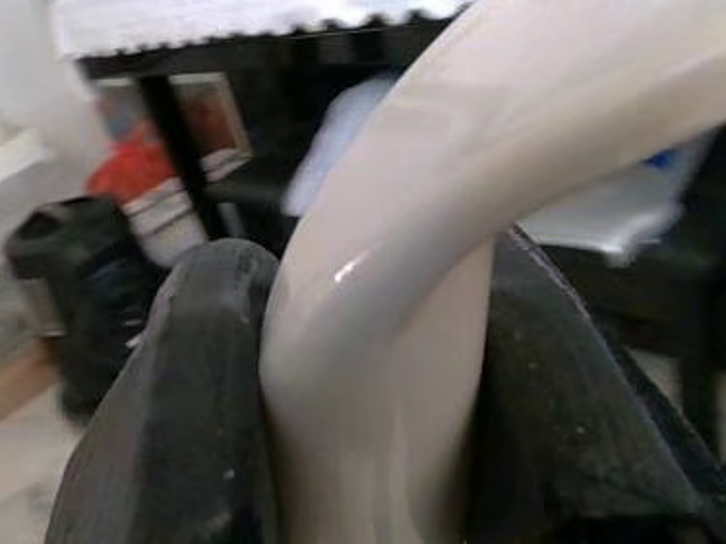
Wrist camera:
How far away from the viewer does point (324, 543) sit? Roughly 74 mm.
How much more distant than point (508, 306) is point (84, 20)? Roughly 1148 mm.
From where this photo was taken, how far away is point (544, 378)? Roughly 65 mm.
